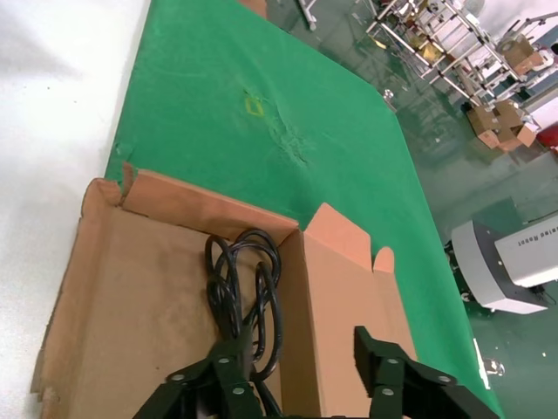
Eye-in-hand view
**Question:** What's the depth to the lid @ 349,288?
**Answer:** 41.8 cm.

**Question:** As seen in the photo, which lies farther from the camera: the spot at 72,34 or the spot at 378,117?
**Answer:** The spot at 378,117.

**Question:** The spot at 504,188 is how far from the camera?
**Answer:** 384.6 cm.

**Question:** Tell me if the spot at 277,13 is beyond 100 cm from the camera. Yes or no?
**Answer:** Yes.

